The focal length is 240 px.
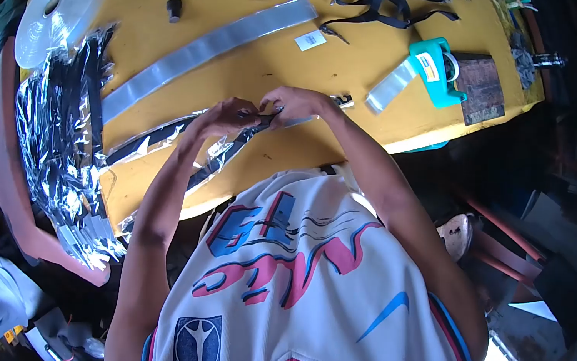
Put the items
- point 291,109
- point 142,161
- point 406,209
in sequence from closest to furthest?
point 406,209
point 291,109
point 142,161

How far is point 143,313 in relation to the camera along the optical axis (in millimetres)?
200

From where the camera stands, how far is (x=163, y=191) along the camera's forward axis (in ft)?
1.185

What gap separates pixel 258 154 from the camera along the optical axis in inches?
22.32

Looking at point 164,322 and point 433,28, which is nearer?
point 164,322

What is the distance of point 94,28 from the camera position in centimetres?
40.9

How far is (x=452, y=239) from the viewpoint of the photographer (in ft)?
3.529

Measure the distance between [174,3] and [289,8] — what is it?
30.4 cm

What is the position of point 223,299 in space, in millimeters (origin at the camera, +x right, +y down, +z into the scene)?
(-61, 112, 198)

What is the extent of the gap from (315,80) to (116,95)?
520 mm

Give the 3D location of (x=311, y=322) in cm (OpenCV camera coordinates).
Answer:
(2.1, 11.9, 17.3)

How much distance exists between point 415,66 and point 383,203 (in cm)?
46.3

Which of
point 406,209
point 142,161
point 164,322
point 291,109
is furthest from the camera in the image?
point 142,161

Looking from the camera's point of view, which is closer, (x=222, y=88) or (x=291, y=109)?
(x=291, y=109)

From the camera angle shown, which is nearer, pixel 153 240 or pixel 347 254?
pixel 347 254

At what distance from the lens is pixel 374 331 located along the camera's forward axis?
0.153m

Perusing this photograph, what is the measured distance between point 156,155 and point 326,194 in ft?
1.370

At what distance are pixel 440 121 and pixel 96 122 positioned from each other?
986 mm

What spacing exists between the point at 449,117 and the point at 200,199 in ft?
2.550

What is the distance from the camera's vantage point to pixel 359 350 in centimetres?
14.2

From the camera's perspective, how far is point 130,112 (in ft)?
1.633

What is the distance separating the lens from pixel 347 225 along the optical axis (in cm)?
30.0

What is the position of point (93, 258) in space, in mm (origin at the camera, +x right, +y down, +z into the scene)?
(-619, 243, 529)
